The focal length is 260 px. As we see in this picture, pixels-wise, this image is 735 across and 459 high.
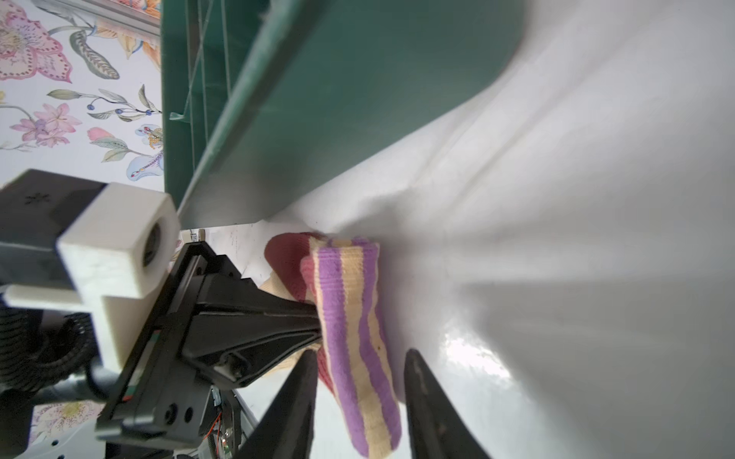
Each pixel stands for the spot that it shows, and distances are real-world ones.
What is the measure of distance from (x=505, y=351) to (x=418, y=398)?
0.045m

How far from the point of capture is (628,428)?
2.85 inches

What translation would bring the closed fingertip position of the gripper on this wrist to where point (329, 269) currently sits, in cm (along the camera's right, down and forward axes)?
(-1.2, -3.0, 1.5)

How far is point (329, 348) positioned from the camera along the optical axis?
112 millimetres

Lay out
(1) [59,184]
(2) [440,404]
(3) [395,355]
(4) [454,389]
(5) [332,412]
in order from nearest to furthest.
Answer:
(2) [440,404] → (1) [59,184] → (4) [454,389] → (3) [395,355] → (5) [332,412]

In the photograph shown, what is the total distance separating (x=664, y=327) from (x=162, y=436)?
0.630 ft

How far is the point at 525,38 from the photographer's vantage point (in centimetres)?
8.5

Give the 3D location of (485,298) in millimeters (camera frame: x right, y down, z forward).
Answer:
(50, 30, 102)

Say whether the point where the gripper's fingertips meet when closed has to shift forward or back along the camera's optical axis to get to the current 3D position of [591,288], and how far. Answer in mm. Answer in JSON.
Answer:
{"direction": "back", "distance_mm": 18}

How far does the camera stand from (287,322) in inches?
5.87

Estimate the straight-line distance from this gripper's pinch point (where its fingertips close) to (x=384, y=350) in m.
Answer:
0.043

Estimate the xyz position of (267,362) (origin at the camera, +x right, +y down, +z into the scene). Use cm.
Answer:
(-6.0, 8.8, 16.6)

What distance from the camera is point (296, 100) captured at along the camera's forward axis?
0.237 feet

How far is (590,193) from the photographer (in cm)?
7.5

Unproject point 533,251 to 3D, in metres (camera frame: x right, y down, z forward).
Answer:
(0.059, 0.011, 0.088)

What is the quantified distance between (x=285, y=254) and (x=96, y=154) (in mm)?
708

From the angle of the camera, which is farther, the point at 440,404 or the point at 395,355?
the point at 395,355

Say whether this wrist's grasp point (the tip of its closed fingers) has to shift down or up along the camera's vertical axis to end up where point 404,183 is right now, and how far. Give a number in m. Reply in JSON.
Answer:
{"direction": "up", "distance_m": 0.067}

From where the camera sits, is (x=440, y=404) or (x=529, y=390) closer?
(x=440, y=404)

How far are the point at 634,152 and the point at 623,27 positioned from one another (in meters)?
0.031

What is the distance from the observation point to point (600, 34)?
0.071m

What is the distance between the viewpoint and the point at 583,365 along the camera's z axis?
0.079 m

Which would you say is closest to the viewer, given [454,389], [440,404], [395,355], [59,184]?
[440,404]

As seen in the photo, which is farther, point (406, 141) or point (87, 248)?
point (406, 141)

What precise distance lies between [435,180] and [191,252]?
166 millimetres

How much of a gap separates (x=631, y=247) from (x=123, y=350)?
7.93 inches

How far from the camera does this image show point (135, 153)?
2.122ft
